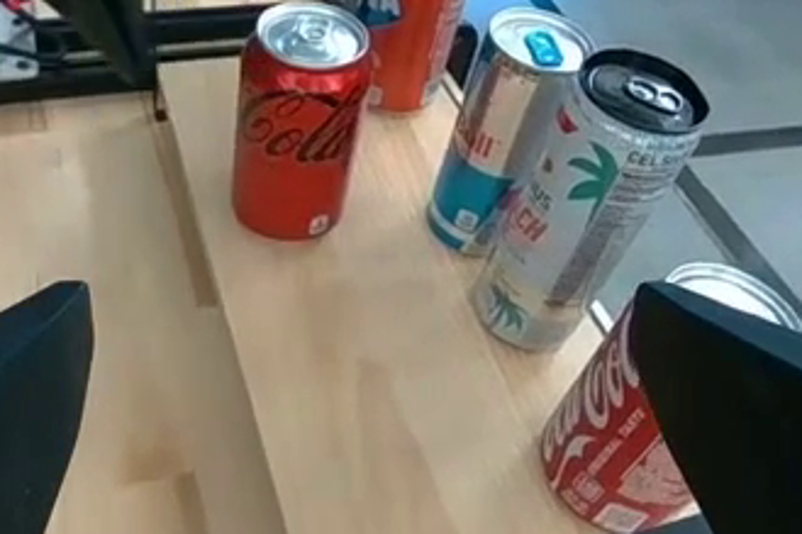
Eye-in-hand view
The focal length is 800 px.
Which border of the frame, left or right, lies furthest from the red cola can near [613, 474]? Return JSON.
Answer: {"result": "left"}
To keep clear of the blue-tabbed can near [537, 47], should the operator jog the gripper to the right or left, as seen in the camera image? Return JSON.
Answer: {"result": "left"}
